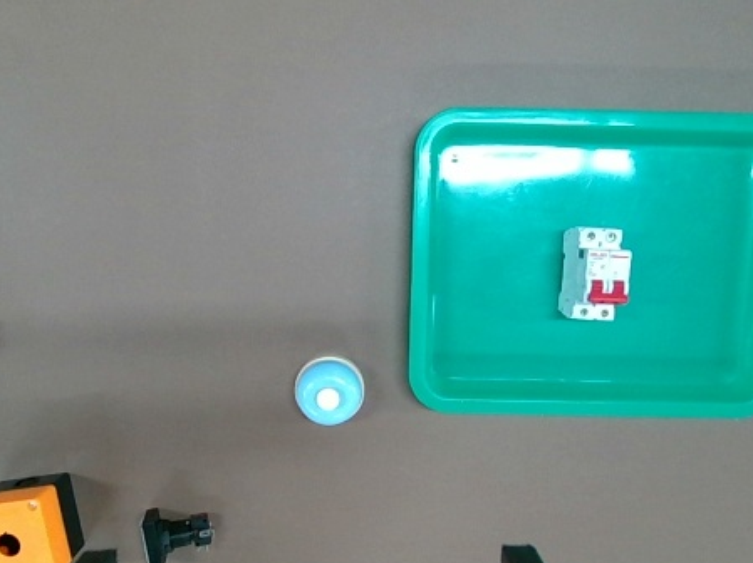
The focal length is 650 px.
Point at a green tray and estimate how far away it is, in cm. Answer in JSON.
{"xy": [701, 190], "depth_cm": 57.2}
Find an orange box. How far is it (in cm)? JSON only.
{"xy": [22, 525], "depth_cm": 55.9}
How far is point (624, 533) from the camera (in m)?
0.622
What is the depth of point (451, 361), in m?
0.599
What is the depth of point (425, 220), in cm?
55.6
